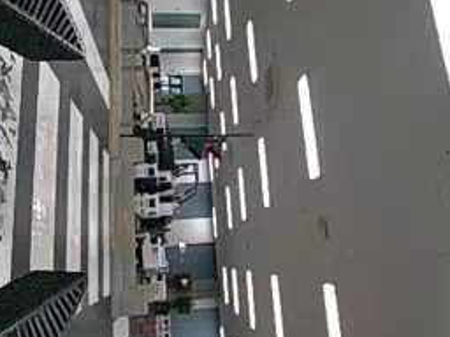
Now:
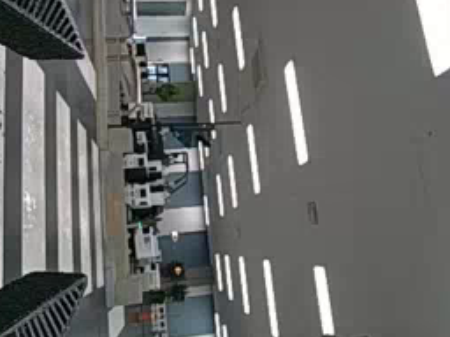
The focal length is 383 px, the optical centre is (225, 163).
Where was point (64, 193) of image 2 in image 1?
[74, 202]
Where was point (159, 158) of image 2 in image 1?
[169, 169]
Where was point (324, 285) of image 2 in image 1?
[333, 304]
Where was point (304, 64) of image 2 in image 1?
[319, 78]
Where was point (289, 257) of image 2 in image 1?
[297, 272]
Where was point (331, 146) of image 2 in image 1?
[344, 162]
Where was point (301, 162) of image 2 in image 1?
[313, 177]
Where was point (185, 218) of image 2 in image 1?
[193, 229]
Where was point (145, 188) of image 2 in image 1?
[154, 198]
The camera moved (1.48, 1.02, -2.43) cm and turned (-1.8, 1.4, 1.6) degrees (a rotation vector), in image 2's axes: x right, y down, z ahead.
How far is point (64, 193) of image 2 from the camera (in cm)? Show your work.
Same point in image 1: (74, 202)
Lens distortion: small
Corrected for the turn = (74, 202) rotated by (1.8, -1.4, -1.6) degrees = (65, 195)
Parallax in y = 195 - 193 = 2 px, too small to triangulate
Depth ≈ 407.0 cm
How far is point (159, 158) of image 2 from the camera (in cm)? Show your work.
Same point in image 1: (169, 169)
Lens distortion: small
Corrected for the turn = (169, 169) rotated by (1.8, -1.4, -1.6) degrees = (159, 159)
Parallax in y = 159 - 158 = 1 px, too small to triangulate
Depth ≈ 1036.9 cm
